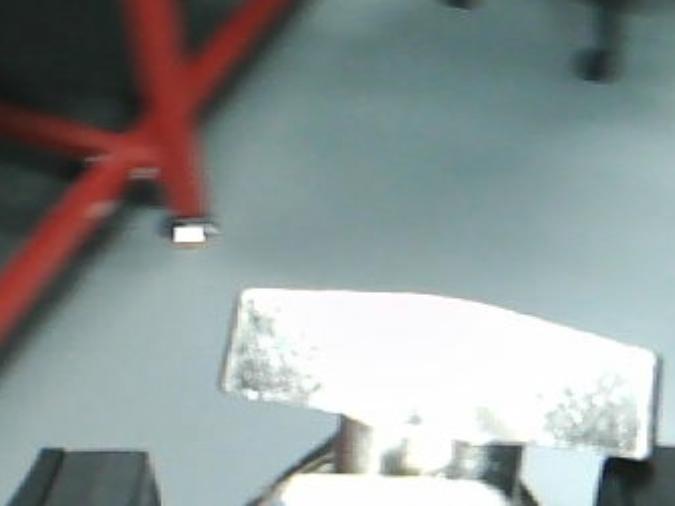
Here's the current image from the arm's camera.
Looking through the camera, the surface at [361, 81] is about 1.78 m away.
The depth at the surface at [289, 448] is 1.27 m.
The surface at [625, 281] lies at roughly 1.45 m from the camera.
Between the surface at [432, 15] and the surface at [230, 482], the one closer to the camera is the surface at [230, 482].
Relative to the camera, the surface at [228, 406] sits at a depth of 1.32 m.
